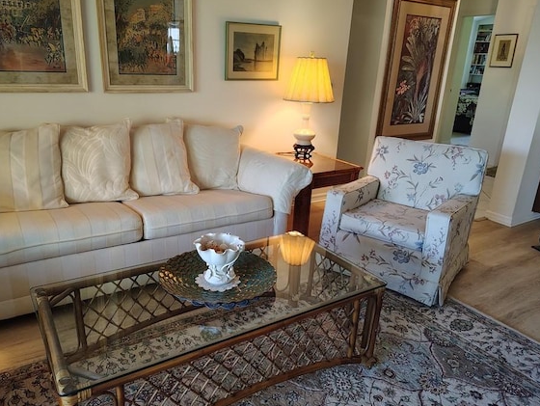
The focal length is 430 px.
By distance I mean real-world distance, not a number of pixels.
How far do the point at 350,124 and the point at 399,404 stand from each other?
314cm

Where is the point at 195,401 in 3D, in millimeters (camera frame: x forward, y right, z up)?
(1652, -292, -776)

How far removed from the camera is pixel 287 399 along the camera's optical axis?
170 centimetres

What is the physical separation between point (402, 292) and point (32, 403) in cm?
191

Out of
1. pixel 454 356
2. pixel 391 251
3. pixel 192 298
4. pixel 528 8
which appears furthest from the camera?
pixel 528 8

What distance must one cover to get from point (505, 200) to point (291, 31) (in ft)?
7.71

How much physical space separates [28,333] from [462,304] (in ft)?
7.55

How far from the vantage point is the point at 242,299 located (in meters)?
1.60

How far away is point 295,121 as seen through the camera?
141 inches

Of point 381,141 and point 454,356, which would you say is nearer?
point 454,356

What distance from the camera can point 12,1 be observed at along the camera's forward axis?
228 centimetres

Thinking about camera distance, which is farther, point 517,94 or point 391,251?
point 517,94

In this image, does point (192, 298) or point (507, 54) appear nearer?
point (192, 298)

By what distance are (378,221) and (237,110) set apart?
142 centimetres

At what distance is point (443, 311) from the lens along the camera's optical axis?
2376mm

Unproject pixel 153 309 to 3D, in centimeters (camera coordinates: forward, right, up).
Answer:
(168, -46, -42)

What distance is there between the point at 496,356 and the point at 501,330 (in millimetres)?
246

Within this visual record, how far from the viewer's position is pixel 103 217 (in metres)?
2.18

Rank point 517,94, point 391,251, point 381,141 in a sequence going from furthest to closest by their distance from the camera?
point 517,94
point 381,141
point 391,251

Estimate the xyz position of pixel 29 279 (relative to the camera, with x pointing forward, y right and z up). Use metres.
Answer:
(2.00, -1.14, -0.36)

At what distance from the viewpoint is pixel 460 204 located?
2.44 metres

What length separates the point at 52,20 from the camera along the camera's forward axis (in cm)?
241

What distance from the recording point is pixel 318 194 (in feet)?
13.3
